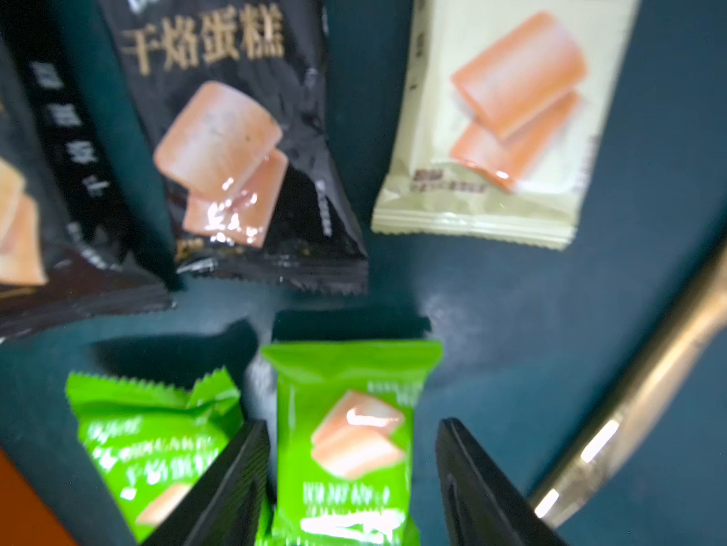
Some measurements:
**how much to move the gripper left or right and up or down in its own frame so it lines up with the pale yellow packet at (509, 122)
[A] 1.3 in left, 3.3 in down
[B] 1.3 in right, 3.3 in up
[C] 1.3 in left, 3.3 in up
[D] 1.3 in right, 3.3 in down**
[B] 1.3 in right, 3.3 in up

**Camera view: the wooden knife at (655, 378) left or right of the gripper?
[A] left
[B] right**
[B] right

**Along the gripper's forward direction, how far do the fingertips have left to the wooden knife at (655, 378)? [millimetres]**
16 mm.

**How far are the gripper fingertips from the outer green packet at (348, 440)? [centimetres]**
0.3 cm.

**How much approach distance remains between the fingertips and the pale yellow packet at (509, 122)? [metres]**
0.014 m.

